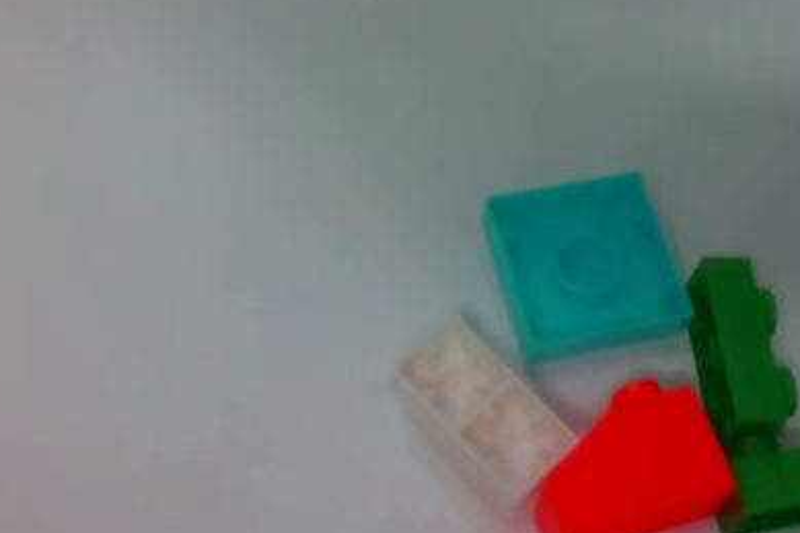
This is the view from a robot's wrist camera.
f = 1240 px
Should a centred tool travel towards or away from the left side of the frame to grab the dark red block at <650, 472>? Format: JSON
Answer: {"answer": "away from"}
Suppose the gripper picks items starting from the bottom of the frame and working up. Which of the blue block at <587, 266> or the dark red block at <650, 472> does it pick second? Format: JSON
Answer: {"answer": "the blue block"}
